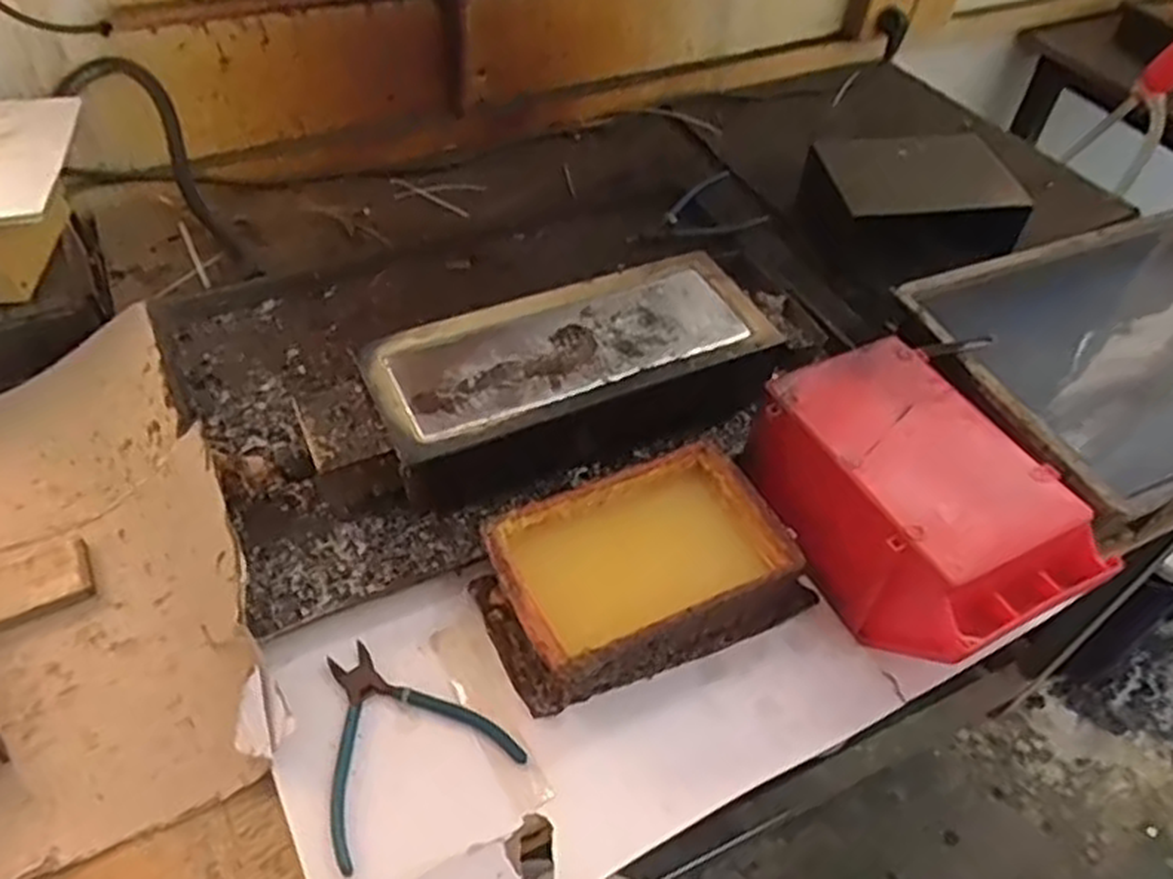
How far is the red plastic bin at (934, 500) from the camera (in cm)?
63.7
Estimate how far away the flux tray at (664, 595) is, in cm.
62.6
